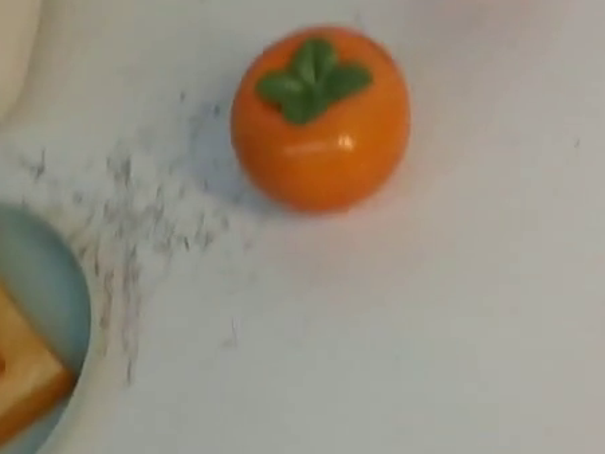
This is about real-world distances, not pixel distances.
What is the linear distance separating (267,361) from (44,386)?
95 mm

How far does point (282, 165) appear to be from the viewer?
52.8 cm

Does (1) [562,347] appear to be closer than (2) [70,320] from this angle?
Yes

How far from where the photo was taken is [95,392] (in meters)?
0.530

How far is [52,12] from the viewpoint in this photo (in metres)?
0.707

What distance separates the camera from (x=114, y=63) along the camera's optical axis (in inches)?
26.23

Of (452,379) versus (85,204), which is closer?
(452,379)

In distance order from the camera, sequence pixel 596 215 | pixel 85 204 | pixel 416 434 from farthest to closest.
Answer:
1. pixel 85 204
2. pixel 596 215
3. pixel 416 434

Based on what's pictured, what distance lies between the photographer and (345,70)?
53.8 centimetres

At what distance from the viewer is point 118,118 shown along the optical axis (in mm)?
637

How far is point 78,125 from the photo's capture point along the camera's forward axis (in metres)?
0.641

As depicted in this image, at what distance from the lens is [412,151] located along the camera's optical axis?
57.8 cm

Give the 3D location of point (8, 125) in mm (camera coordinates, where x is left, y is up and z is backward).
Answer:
(160, 55, -653)

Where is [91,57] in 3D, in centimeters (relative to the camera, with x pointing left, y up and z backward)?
(11.8, 9.5, -67.4)

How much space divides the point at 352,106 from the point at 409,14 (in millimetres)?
134

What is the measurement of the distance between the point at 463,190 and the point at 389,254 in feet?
0.155

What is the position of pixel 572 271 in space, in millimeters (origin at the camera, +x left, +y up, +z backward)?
(-113, -19, -517)

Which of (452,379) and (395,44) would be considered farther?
(395,44)

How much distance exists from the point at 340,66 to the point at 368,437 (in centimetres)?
16.3

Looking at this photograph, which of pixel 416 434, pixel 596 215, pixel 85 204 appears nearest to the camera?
pixel 416 434

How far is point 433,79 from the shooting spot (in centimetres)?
60.6

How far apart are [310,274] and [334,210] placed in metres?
0.031

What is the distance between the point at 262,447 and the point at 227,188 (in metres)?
0.145
